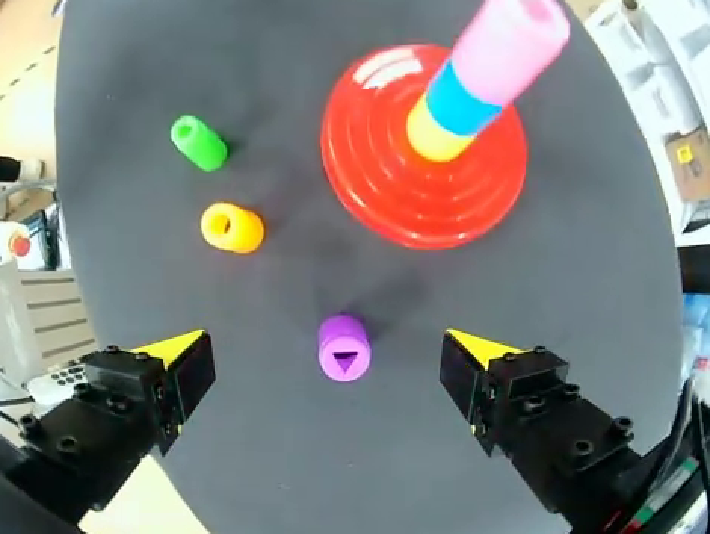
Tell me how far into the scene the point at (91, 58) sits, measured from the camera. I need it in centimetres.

21.4 centimetres

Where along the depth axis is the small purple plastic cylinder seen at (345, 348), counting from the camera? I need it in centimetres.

18.2 centimetres

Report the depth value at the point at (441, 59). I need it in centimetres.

21.6 centimetres

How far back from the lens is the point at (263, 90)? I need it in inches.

9.0 inches

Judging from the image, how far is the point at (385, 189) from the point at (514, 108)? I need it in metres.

0.137 metres

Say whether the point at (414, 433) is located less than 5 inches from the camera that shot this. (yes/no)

No

